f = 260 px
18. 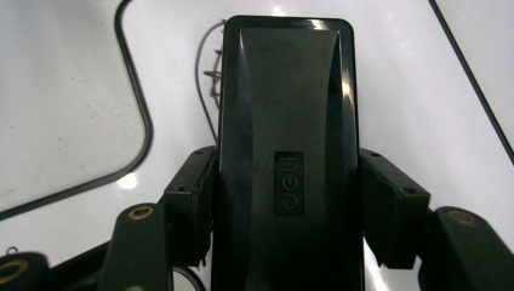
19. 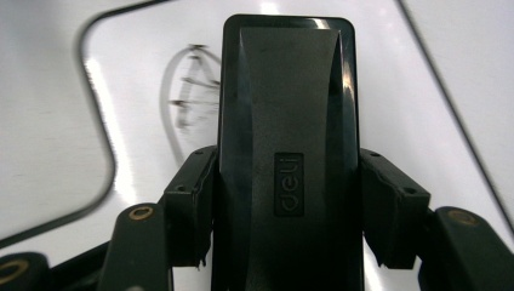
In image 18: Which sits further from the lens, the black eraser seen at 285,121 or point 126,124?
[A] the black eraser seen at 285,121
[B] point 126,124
B

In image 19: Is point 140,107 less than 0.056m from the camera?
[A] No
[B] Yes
A

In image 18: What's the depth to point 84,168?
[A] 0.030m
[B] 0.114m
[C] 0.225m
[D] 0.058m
B

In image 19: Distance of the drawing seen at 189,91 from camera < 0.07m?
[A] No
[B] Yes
A

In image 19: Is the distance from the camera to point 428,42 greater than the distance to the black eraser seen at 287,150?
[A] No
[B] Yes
B

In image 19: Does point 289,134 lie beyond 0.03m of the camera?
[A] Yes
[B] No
A

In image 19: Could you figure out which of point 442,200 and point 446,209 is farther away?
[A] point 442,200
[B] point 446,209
A

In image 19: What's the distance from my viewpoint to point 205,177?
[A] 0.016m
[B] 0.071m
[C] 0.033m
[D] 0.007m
B

